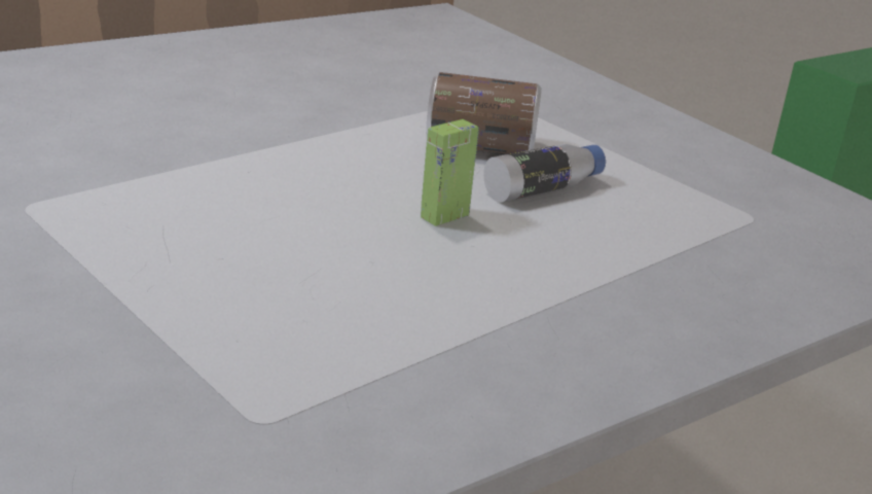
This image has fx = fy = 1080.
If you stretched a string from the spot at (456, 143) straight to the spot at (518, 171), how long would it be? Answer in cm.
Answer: 8.8
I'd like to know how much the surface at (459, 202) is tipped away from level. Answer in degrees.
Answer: 90
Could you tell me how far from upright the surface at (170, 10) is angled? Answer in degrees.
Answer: 0
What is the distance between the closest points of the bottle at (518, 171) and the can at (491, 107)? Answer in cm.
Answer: 2.8
